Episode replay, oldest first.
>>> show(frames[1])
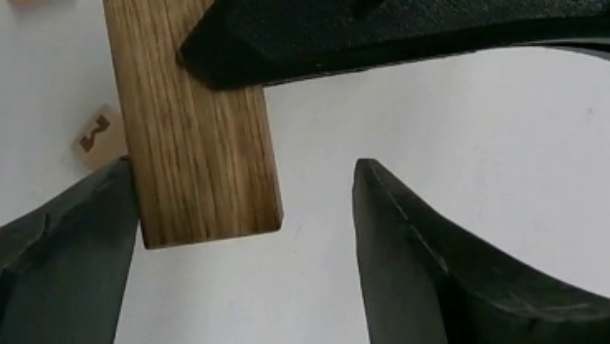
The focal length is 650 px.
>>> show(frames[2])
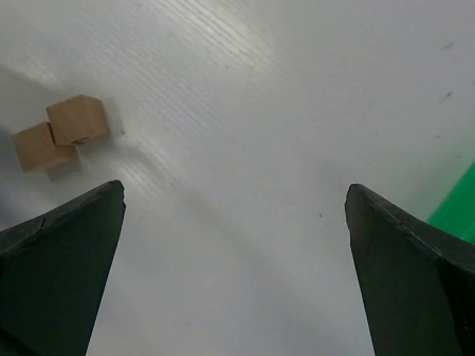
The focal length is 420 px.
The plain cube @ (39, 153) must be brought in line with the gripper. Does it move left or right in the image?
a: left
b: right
b
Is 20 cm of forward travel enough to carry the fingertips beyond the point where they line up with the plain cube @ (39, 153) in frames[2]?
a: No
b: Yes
b
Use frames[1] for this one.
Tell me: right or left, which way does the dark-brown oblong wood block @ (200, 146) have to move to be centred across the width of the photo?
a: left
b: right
b
